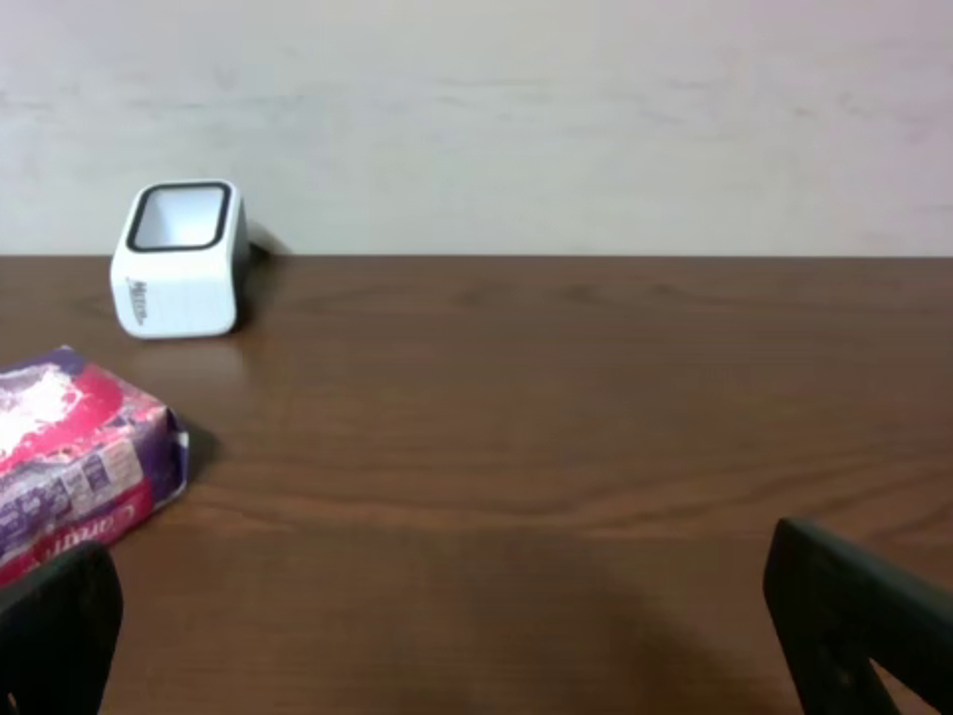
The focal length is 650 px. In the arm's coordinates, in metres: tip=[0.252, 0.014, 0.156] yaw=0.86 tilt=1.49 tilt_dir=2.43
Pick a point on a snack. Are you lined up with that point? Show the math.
Snack: at (28, 465)
Where the gripper would land if it went straight down: below the picture
Error right in the picture ≈ -0.176 m
Error up in the picture ≈ 0.153 m
Picture right, in the arm's axes = (cos(yaw), sin(yaw)) = (cos(0.86), sin(0.86)) = (0.652, 0.758)
Picture up, in the arm's axes = (-sin(yaw), cos(yaw)) = (-0.758, 0.652)
Move = error right * picture right + error up * picture up = -0.176 * (0.652, 0.758) + 0.153 * (-0.758, 0.652) = (-0.231, -0.034) m
Goal = tip + move = (0.252, 0.014) + (-0.231, -0.034) = (0.021, -0.020) m
Distance to move = sqrt((-0.231)^2 + (-0.034)^2) = 0.233 m
Lined up (within 0.02 m)? 0.233 >= 0.02, so no
